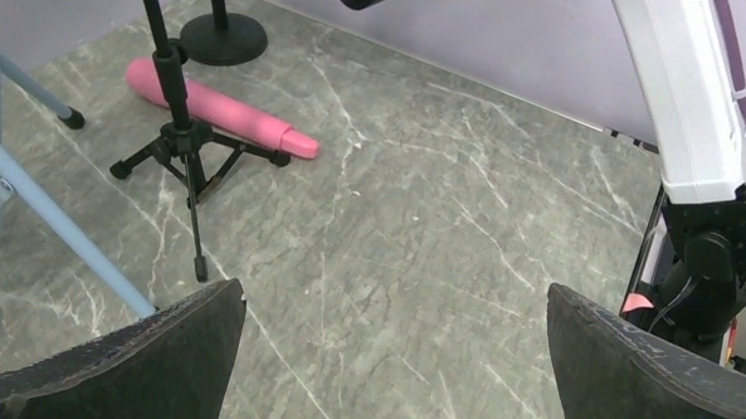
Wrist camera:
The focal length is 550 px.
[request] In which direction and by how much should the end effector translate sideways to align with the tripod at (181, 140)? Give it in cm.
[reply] 19 cm left
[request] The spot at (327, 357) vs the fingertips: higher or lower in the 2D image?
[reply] lower
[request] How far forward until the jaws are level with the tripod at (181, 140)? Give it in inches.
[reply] 10 in
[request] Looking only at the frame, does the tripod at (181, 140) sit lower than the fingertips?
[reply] no
